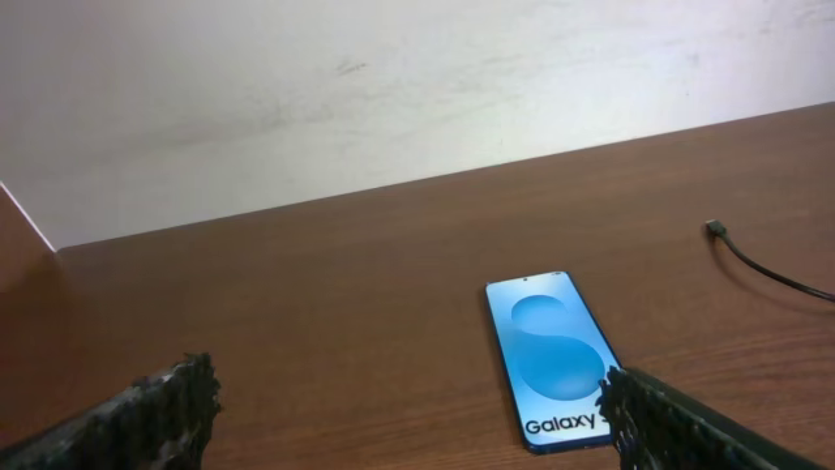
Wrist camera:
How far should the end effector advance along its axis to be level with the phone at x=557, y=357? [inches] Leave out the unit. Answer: 6.3
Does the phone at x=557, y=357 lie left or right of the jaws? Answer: right
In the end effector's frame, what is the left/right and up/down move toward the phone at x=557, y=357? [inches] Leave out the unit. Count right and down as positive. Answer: [3.9, 5.4]
